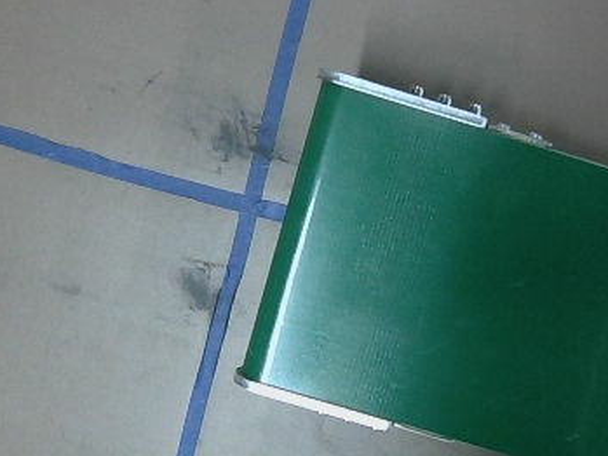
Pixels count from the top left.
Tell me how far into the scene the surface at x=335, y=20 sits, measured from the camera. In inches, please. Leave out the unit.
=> 17.9
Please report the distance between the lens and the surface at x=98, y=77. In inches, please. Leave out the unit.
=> 18.7
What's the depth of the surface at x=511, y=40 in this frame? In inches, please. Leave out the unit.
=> 17.3
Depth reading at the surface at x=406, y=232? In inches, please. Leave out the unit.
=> 15.4
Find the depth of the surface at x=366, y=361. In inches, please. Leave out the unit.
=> 15.7
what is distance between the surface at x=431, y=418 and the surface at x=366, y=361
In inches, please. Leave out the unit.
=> 1.7
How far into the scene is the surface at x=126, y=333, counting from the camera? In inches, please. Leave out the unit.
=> 19.2
